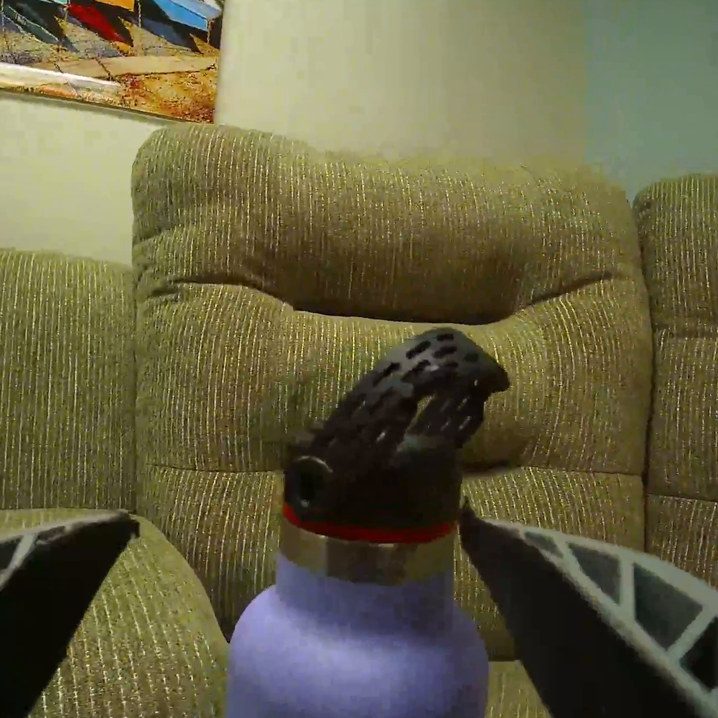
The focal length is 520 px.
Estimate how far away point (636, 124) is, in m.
1.328
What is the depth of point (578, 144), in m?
1.479
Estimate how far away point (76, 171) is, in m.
0.937
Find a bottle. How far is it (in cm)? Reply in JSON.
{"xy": [359, 667], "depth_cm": 11.4}
